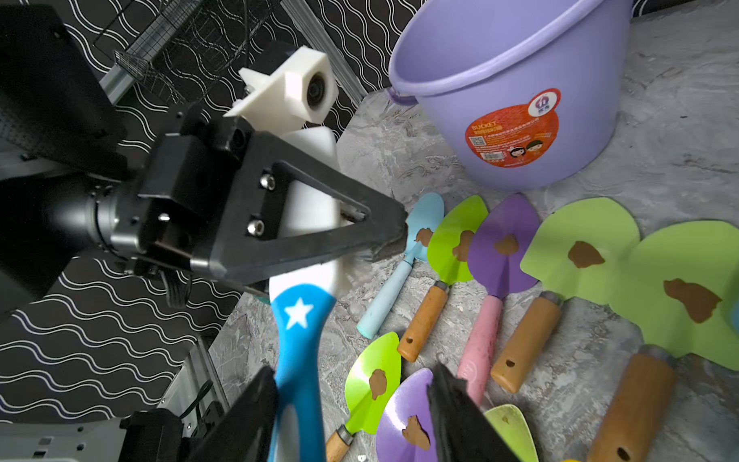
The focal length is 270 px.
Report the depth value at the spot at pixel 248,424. 6.5 centimetres
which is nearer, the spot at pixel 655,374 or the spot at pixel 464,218 the spot at pixel 655,374
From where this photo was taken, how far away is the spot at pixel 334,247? 11.3 centimetres
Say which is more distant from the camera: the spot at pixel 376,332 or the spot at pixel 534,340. the spot at pixel 376,332
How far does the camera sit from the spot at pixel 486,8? 31.7 centimetres
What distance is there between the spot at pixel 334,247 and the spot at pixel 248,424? 6.3 centimetres
